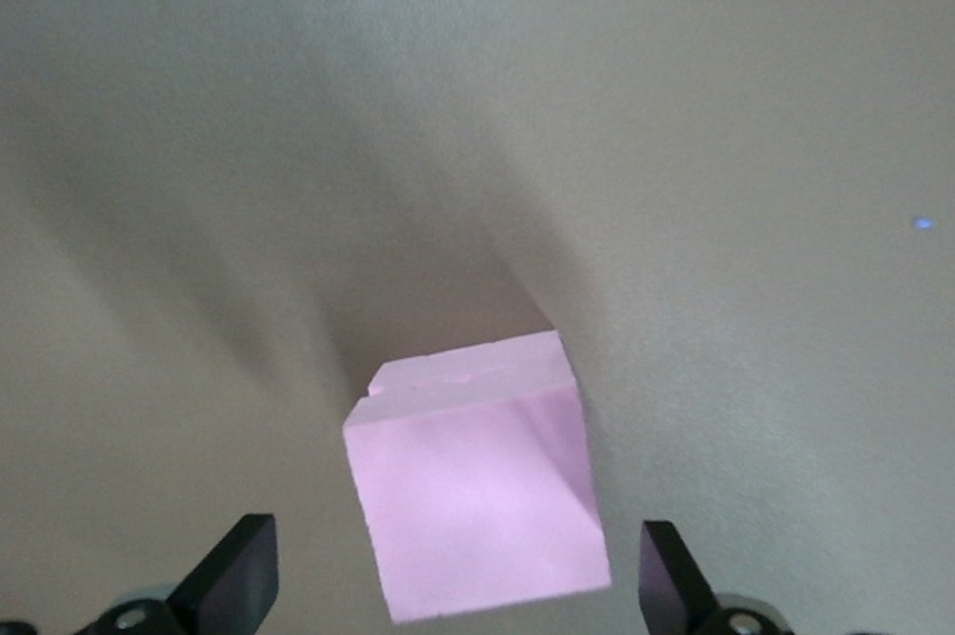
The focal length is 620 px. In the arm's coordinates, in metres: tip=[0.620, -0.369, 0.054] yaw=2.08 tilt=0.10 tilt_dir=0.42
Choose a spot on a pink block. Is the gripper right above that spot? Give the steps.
Pink block: at (467, 437)
Going straight down, the gripper lands at: (459, 550)
Error right in the picture: about 0.003 m
Error up in the picture: about 0.032 m
Picture right, in the arm's axes = (cos(yaw), sin(yaw)) = (cos(2.08), sin(2.08)) = (-0.487, 0.873)
Picture up, in the arm's axes = (-sin(yaw), cos(yaw)) = (-0.873, -0.487)
Move = error right * picture right + error up * picture up = 0.003 * (-0.487, 0.873) + 0.032 * (-0.873, -0.487) = (-0.029, -0.013) m
New position = tip + move = (0.620, -0.369) + (-0.029, -0.013) = (0.591, -0.382) m
Length of the move = sqrt((-0.029)^2 + (-0.013)^2) = 0.032 m
Lined up (within 0.02 m)? 0.032 >= 0.02, so no
